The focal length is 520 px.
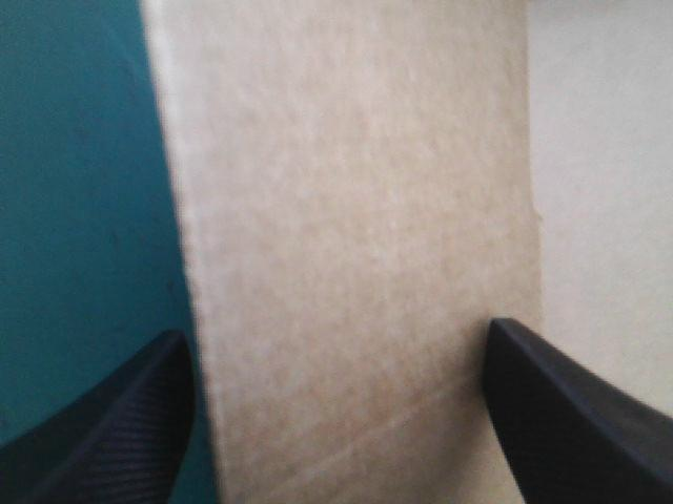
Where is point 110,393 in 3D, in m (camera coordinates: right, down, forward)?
(-0.037, 0.028, 0.088)

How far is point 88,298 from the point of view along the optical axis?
18.9 centimetres

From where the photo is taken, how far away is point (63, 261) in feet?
0.615

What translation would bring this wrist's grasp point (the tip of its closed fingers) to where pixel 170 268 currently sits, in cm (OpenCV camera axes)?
(-5.9, -1.6, 6.6)

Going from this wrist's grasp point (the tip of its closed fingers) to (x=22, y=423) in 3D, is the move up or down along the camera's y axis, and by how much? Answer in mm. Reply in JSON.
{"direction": "down", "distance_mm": 43}

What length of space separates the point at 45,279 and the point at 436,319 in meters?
0.148

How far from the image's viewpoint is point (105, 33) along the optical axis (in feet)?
0.576

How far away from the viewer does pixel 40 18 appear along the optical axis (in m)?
0.176

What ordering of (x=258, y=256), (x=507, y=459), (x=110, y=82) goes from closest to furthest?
(x=258, y=256) → (x=507, y=459) → (x=110, y=82)

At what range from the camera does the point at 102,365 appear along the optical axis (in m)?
0.192

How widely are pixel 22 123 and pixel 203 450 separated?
0.438ft

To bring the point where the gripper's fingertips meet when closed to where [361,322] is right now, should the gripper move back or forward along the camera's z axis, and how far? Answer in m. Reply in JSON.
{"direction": "back", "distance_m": 0.028}

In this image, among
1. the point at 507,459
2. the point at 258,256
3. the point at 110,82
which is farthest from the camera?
the point at 110,82

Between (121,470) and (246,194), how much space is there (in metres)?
0.049

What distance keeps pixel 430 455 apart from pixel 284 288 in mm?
57

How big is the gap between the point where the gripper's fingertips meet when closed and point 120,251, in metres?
0.104

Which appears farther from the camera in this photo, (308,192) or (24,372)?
(24,372)

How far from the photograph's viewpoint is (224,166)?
0.072 m

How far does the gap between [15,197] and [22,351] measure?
0.186 feet

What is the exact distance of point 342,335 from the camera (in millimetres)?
89

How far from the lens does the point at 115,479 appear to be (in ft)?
0.267

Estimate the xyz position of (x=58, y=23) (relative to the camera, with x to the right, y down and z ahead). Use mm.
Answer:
(-91, -68, 176)

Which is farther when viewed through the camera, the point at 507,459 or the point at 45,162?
the point at 45,162

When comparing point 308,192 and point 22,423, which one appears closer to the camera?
point 308,192

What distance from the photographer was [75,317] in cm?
19.0

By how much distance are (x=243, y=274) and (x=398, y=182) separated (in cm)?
3.9

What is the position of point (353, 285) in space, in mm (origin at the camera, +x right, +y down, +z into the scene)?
(4, 10, 91)
